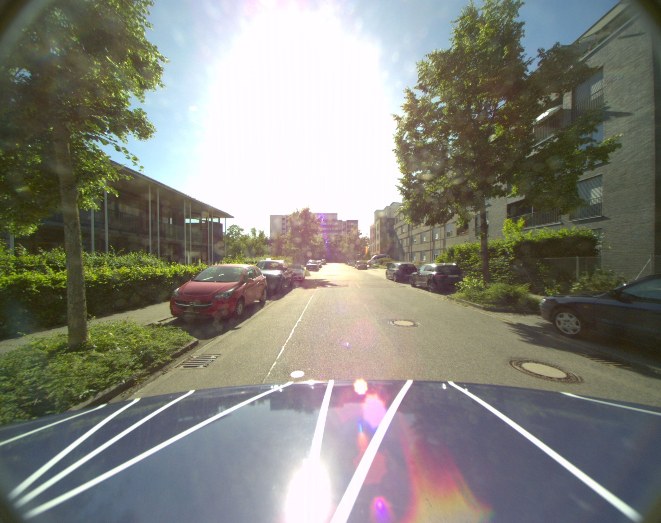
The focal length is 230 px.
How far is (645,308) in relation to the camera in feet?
12.4

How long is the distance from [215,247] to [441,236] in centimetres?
2889

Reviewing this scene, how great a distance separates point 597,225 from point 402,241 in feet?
124

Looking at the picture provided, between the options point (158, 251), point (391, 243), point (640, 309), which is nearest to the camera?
point (640, 309)

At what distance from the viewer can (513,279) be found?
35.3 feet

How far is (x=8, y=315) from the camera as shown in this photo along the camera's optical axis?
182 inches

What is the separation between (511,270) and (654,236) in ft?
21.1

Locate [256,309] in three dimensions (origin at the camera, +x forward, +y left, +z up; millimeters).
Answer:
(8293, 2695, -1615)

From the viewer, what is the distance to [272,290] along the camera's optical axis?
10659mm

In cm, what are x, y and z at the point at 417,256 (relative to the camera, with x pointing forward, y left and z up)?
(4126, -1518, 132)

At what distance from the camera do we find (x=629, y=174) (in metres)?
11.3

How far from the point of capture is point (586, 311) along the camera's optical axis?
420 centimetres

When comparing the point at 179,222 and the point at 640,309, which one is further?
the point at 179,222

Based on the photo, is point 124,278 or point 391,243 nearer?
point 124,278

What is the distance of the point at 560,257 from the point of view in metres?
10.6

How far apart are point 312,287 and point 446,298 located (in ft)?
26.4

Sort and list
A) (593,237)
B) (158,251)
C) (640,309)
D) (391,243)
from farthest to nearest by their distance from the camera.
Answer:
1. (391,243)
2. (158,251)
3. (593,237)
4. (640,309)

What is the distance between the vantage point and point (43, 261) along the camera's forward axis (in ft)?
25.5

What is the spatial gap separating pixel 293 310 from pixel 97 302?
17.9 ft

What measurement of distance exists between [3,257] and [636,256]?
24.4 metres

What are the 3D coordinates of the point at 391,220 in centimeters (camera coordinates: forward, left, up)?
(6315, -1631, 1181)

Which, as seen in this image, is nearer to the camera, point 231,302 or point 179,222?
point 231,302

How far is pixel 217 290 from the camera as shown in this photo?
618 cm
